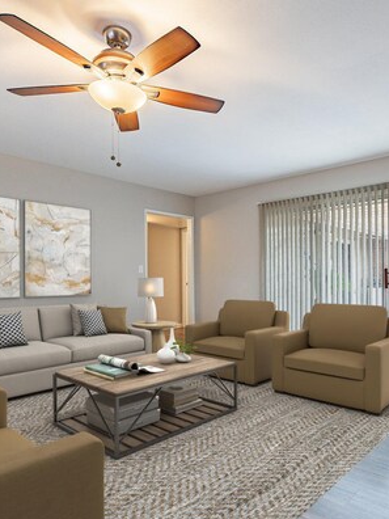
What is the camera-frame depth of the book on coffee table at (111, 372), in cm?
269.7
